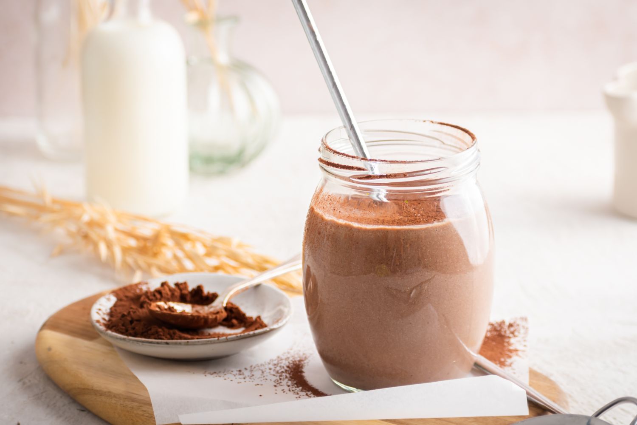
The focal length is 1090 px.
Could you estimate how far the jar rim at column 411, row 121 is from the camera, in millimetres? About 476 millimetres.
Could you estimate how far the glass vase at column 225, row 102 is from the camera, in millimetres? About 808 millimetres.
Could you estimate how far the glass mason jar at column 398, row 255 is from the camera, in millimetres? About 429 millimetres.
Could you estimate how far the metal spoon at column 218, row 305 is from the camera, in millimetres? About 507 millimetres.
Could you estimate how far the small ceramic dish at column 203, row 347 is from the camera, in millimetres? About 467 millimetres.
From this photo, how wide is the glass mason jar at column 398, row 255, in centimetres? About 7.7 centimetres.
